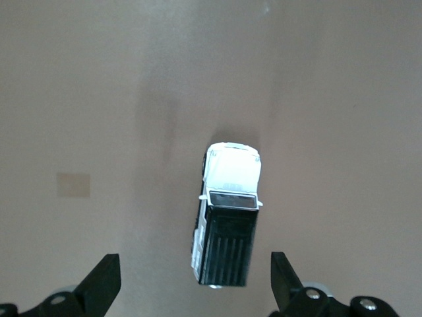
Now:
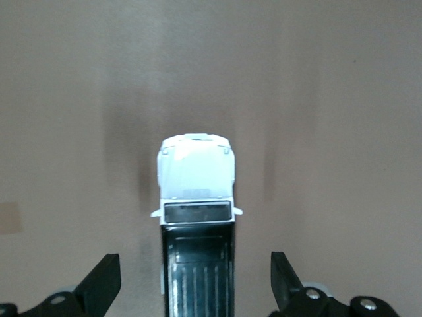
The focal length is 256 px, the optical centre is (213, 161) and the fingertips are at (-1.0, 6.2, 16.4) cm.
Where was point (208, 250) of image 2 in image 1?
[238, 227]
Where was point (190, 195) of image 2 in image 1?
[228, 187]
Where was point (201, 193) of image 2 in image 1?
[235, 187]
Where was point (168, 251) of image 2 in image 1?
[211, 224]
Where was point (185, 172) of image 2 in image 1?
[226, 170]
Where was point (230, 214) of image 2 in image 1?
[255, 204]
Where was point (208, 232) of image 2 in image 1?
[239, 215]
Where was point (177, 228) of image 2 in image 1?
[219, 209]
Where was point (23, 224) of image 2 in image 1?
[90, 191]
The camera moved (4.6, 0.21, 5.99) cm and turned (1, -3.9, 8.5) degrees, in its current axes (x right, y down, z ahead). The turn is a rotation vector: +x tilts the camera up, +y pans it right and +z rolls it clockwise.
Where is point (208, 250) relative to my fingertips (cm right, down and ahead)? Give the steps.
Match in image 1: (238, 227)
Lens distortion: small
With the camera's turn undone = (238, 227) rotated by (-1, 3.9, -8.5) degrees = (266, 227)
Disparity in x = 266 - 208 = 58 px
Pixels from centre = 266 - 213 = 53 px
Depth = (focal length × move right - pixels from centre × move ahead) / disparity = (256 × 4.6 - 53 × 5.99) / 58 = (1177.6 - 317.47) / 58 = 860.13 / 58 = 14.8 cm
Right of the camera = (x - centre x) × depth / focal length = (208 - 213) × 14.8 / 256 = -0.3 cm
Down from the camera = (y - centre y) × depth / focal length = (250 - 161) × 14.8 / 256 = 5.1 cm
From the fingertips = (right, down, depth) - fingertips = (-0.3, 5.1, 14.8) - (-1.0, 6.2, 16.4) = (0.7, -1.1, -1.6) cm
Would the fingertips close on that exact spot? maybe
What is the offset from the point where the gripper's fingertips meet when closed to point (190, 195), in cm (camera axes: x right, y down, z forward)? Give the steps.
Match in image 1: (228, 187)
Lens distortion: small
With the camera's turn undone = (228, 187) rotated by (-1, 3.9, -8.5) degrees = (250, 188)
Disparity in x = 250 - 190 = 60 px
Pixels from centre = 250 - 213 = 37 px
Depth = (focal length × move right - pixels from centre × move ahead) / disparity = (256 × 4.6 - 37 × 5.99) / 60 = (1177.6 - 221.63) / 60 = 955.97 / 60 = 15.9 cm
Right of the camera = (x - centre x) × depth / focal length = (190 - 213) × 15.9 / 256 = -1.4 cm
Down from the camera = (y - centre y) × depth / focal length = (195 - 161) × 15.9 / 256 = 2.1 cm
From the fingertips = (right, down, depth) - fingertips = (-1.4, 2.1, 15.9) - (-1.0, 6.2, 16.4) = (-0.4, -4.1, -0.5) cm
Would the fingertips close on that exact spot? no
